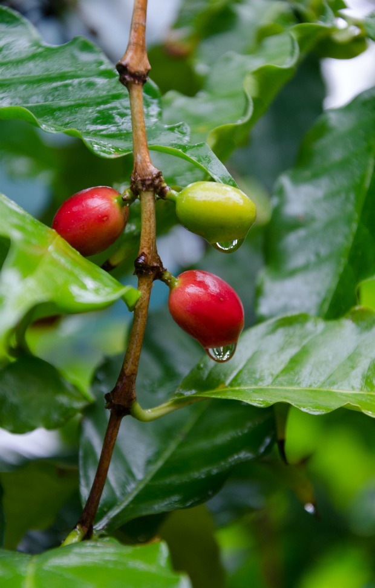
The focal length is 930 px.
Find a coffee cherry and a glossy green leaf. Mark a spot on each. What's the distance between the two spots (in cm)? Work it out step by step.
Coffee cherry: pixel (207, 311), depth ≈ 16.9 cm
Glossy green leaf: pixel (169, 439), depth ≈ 21.6 cm
Gap in the image plane ≈ 3.1 cm
Depth gap = 21.6 - 16.9 = 4.7 cm
Straight-line distance = √(gap in the image plane² + depth gap²) = √(3.1² + 4.7²) = 5.6 cm
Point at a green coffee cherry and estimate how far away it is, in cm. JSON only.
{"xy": [215, 213], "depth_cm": 16.5}
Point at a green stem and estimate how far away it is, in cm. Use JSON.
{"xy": [161, 408], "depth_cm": 18.7}
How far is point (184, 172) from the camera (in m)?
0.209
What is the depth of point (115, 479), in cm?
20.7
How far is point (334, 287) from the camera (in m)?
0.220
